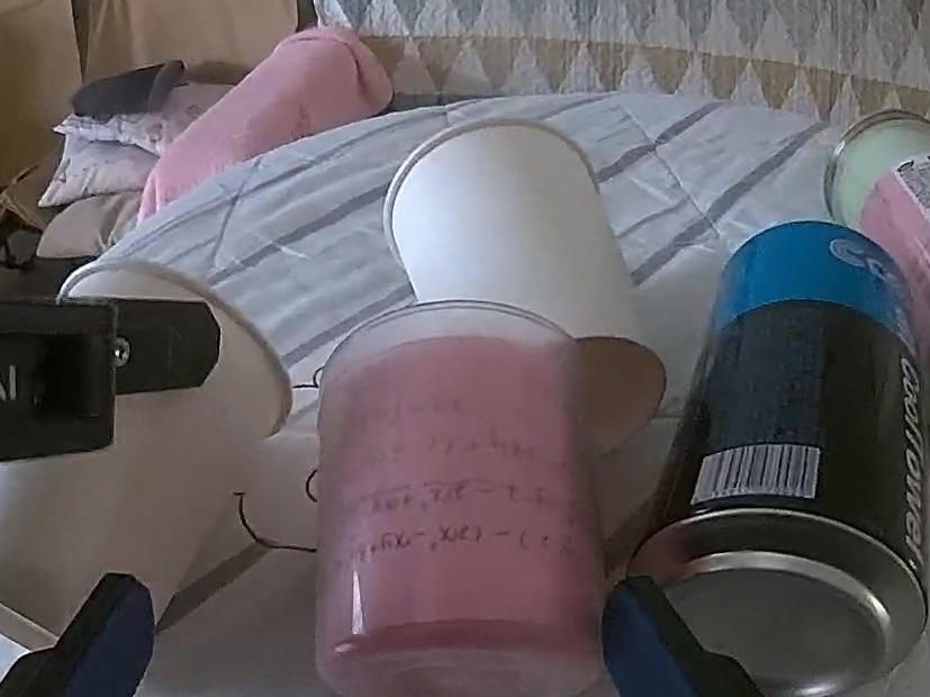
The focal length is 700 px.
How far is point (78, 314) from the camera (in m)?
0.079
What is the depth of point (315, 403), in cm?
21.9
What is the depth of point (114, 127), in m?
1.171
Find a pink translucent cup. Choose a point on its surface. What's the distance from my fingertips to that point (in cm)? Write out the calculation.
Where the fingertips would meet: at (381, 597), depth ~ 12.9 cm
Pink translucent cup: at (458, 521), depth ~ 11.5 cm
Forward = object depth - fingertip depth = 11.5 - 12.9 = -1.4 cm
Right of the fingertips ~ 1.3 cm
Down from the fingertips ~ -1.7 cm
Straight-line distance = sqrt(forward**2 + right**2 + down**2) = sqrt((-1.4)**2 + 1.3**2 + (-1.7)**2) = 2.6 cm
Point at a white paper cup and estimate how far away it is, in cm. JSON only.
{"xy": [34, 536], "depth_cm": 12.5}
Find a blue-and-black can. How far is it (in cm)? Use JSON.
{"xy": [783, 546], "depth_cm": 10.0}
